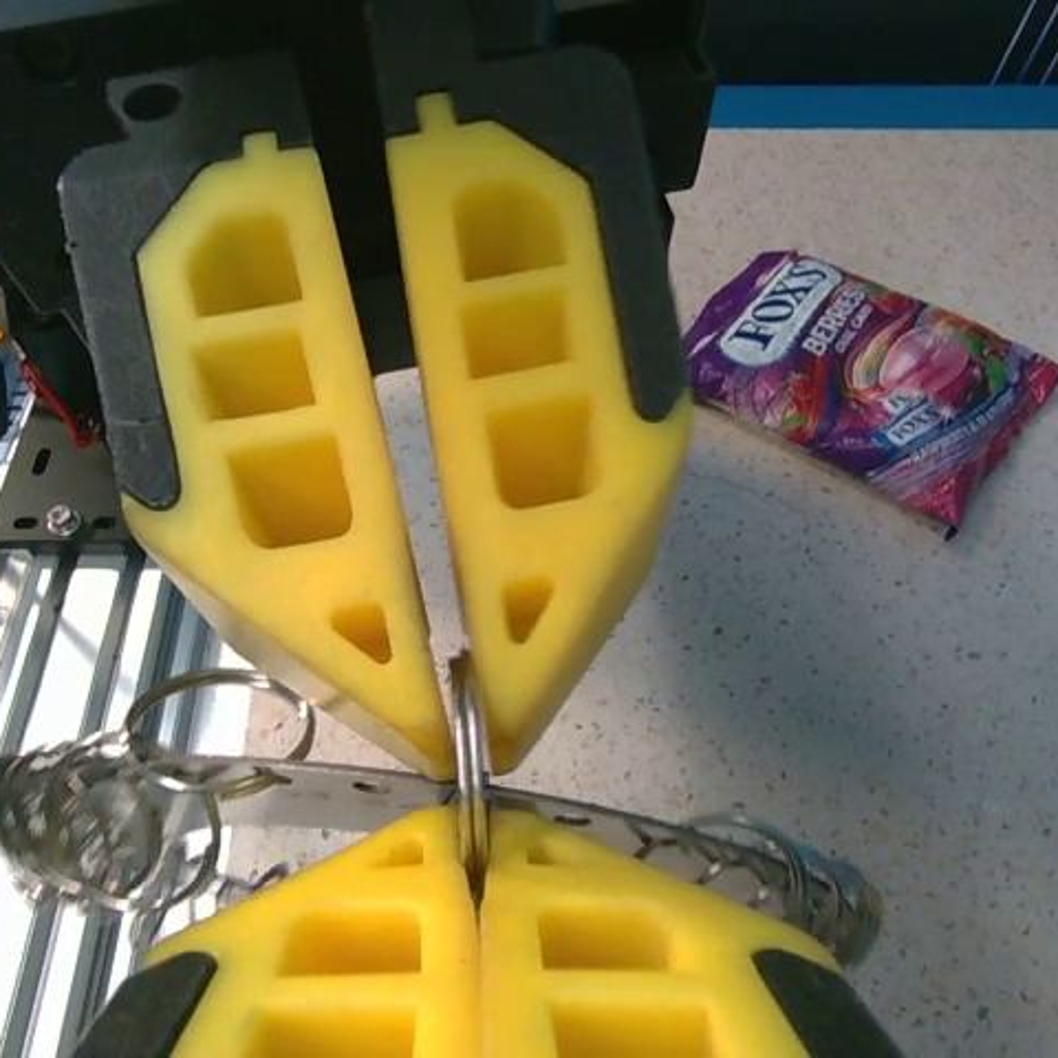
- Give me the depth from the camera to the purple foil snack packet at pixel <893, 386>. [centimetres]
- 39.4 cm
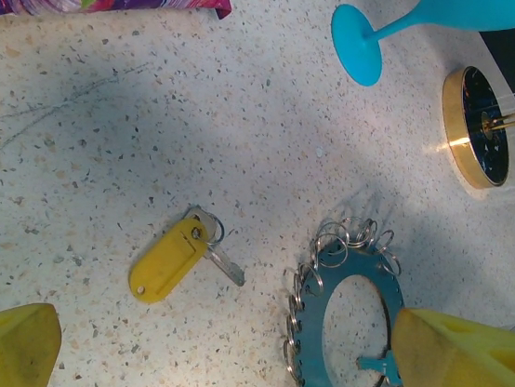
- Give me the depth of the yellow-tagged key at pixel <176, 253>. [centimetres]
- 17.8 cm
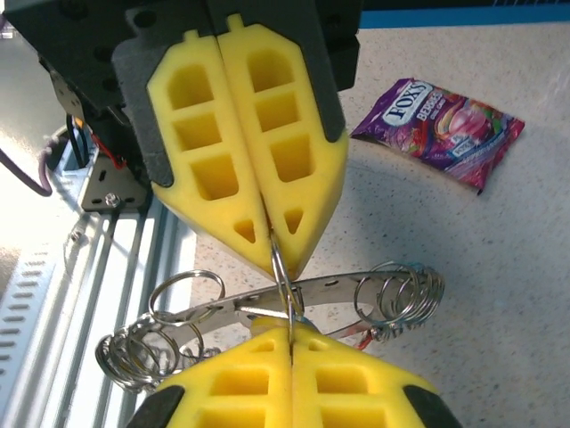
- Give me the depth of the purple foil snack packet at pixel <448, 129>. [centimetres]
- 38.7 cm
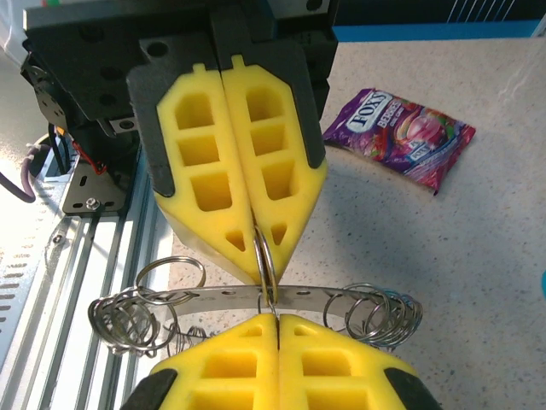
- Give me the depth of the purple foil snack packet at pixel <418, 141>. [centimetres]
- 39.7 cm
